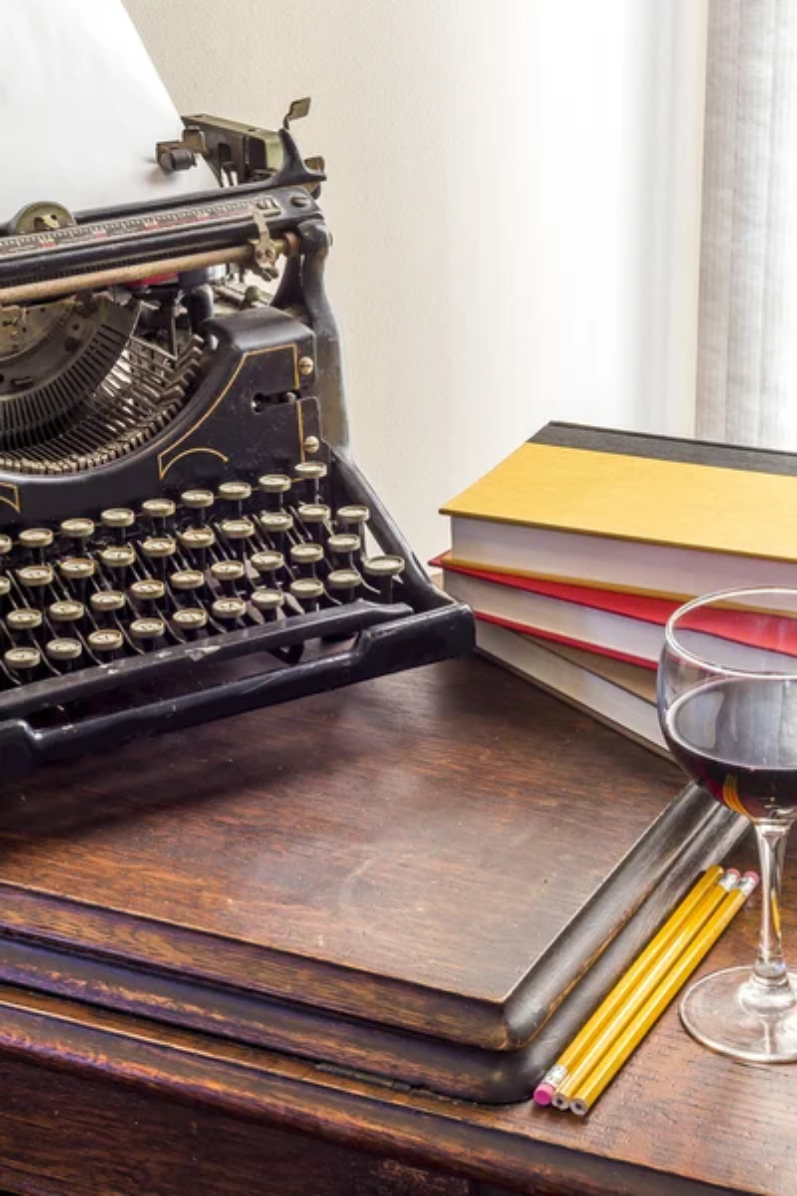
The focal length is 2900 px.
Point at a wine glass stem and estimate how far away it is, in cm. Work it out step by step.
Pixel: (772, 913)
Edges: (772, 824), (772, 997)
Size in pixels = 997 - 824 = 173 px
Actual size: about 7.8 cm
Depth = focal length * actual size / size in pixels = 2900 * 7.8 / 173 = 130.8 cm
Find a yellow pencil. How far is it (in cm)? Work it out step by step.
Pixel: (660, 999)
Edges: (574, 1111), (754, 874)
Size in pixels = sqrt((754 - 574)^2 + (1111 - 874)^2) = 298 px
Actual size: about 13.2 cm
Depth = focal length * actual size / size in pixels = 2900 * 13.2 / 298 = 128.5 cm
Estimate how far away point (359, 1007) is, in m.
1.30
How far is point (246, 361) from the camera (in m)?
1.61
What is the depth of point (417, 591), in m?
1.60
